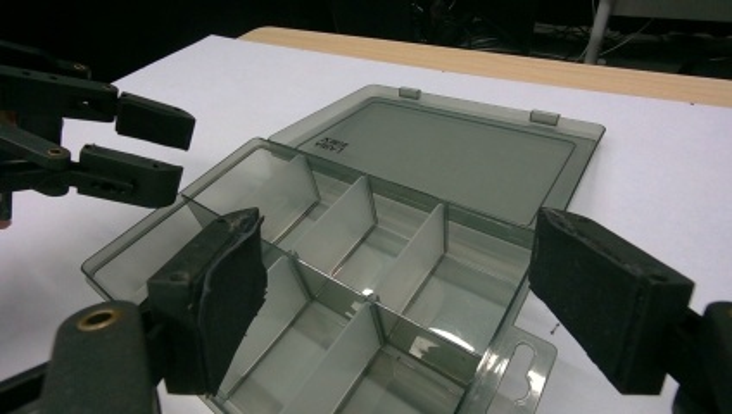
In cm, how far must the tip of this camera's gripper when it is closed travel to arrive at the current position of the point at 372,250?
11.5

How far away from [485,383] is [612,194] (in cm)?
16.3

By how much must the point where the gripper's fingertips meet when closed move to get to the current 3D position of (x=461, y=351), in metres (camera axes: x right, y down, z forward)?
(0.026, 0.046, 0.023)

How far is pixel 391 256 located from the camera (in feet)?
0.72

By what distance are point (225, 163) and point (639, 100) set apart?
12.25 inches

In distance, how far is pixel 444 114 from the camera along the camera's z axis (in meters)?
0.31

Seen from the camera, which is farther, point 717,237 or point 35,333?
point 35,333

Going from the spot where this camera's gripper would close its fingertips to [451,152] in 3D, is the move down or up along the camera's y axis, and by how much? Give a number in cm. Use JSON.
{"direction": "up", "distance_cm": 4.6}

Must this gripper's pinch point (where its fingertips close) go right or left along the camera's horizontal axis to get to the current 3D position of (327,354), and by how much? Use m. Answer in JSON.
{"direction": "left", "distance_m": 0.023}

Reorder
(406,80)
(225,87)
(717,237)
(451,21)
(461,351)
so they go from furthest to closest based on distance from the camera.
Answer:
(451,21), (225,87), (406,80), (717,237), (461,351)

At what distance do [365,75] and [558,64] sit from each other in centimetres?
20.4

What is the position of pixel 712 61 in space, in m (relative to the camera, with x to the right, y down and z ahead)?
(0.658, -0.276, 0.710)

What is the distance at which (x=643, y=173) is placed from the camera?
9.23 inches

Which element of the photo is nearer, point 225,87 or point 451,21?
point 225,87

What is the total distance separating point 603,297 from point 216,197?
22.6cm

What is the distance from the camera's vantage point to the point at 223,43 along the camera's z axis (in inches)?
21.29

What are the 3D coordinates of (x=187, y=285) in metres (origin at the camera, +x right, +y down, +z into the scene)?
(-0.029, 0.013, 0.062)

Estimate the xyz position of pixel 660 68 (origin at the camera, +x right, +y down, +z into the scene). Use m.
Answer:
(1.121, -0.526, 1.415)

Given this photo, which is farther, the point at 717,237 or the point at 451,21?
the point at 451,21

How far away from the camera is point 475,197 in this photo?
240 millimetres

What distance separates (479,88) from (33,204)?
40.3 cm

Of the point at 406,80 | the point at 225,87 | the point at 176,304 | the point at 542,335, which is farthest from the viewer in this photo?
the point at 225,87

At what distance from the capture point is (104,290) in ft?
0.63

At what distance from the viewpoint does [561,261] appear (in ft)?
0.27

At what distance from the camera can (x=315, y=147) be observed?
285mm

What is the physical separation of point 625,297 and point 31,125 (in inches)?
10.15

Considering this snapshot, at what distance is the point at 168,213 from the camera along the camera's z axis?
0.23 meters
